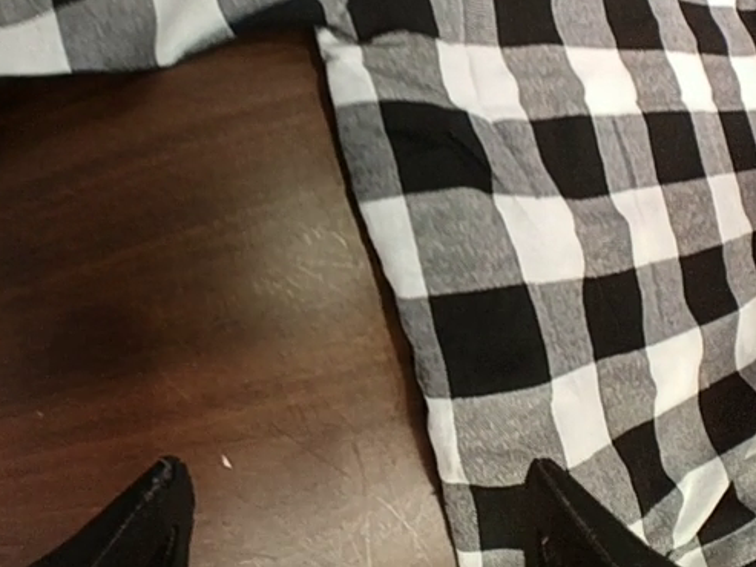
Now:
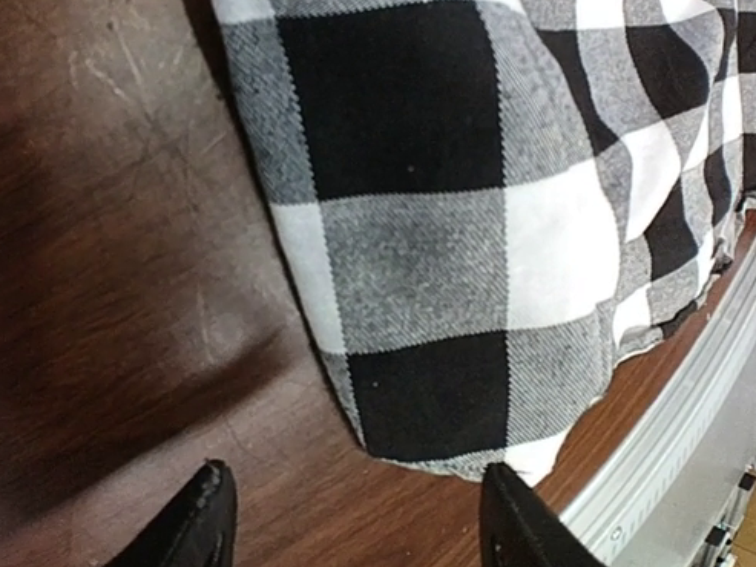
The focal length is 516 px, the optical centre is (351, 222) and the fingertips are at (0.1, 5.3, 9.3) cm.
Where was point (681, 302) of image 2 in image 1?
[744, 557]
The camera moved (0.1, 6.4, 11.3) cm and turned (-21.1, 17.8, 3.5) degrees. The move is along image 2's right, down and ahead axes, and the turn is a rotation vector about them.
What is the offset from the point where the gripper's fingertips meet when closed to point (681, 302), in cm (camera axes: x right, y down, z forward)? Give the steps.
In image 1: (744, 557)
Lens distortion: too large to triangulate
Depth ≈ 20.6 cm
Right of the camera ≈ 15.4 cm
Down from the camera ≈ 3.7 cm
From the fingertips = (right, down, depth) − fingertips = (15.4, 3.7, 20.6) − (0.1, 5.3, 9.3) = (15.3, -1.6, 11.3) cm
Would closing now pinch that exact spot? no
